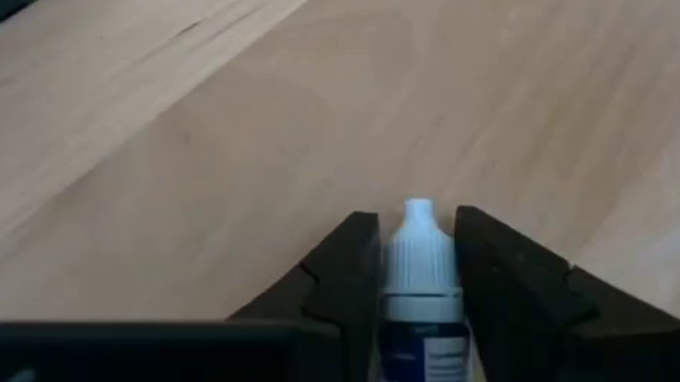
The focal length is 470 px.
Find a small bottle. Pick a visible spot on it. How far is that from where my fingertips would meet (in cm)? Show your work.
Where the fingertips would meet: at (416, 224), depth ≈ 10.9 cm
Small bottle: at (424, 331), depth ≈ 8.4 cm
Ahead = object depth − fingertip depth = 8.4 − 10.9 = -2.5 cm
Right of the fingertips ≈ -0.1 cm
Down from the fingertips ≈ 1.5 cm
Straight-line distance = √(ahead² + right² + down²) = √((-2.5)² + (-0.1)² + 1.5²) = 2.9 cm
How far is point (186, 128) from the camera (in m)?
0.093
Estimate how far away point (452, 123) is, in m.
0.100
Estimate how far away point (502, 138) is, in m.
0.100
